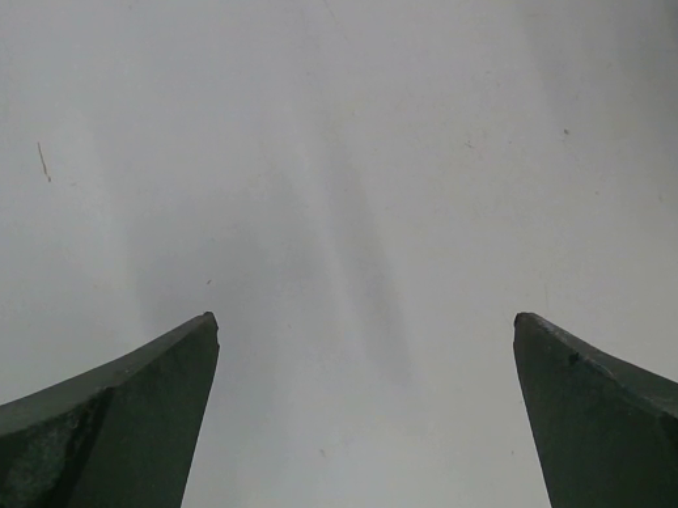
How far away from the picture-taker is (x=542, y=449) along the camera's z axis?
0.120m

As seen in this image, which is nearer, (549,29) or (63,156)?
(63,156)

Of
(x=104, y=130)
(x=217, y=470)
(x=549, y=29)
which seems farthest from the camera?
(x=549, y=29)

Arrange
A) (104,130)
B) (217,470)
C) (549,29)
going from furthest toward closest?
(549,29)
(104,130)
(217,470)

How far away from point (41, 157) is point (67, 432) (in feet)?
0.977

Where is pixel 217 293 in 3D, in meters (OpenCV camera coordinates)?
(-0.075, 0.024, 0.319)

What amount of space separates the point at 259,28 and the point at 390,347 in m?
0.226

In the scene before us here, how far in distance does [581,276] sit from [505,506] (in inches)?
6.15

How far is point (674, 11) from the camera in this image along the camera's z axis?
359 mm

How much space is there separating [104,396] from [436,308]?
0.843 ft

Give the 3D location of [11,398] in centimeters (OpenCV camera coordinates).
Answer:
(-19.2, 8.5, 30.6)

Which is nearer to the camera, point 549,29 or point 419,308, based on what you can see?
point 419,308

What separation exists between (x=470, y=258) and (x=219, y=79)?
20.0 centimetres

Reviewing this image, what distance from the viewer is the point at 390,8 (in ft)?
1.139

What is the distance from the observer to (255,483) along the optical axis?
0.306 m

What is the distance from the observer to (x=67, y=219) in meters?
0.320

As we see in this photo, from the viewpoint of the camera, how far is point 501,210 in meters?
0.334

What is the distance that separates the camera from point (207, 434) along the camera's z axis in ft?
1.012

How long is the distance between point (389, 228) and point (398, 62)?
0.374 ft

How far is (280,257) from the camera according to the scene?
323 millimetres

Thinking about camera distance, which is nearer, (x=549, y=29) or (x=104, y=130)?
(x=104, y=130)

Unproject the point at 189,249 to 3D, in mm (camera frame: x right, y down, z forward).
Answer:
(-93, -3, 321)

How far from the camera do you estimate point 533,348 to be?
12.8 centimetres
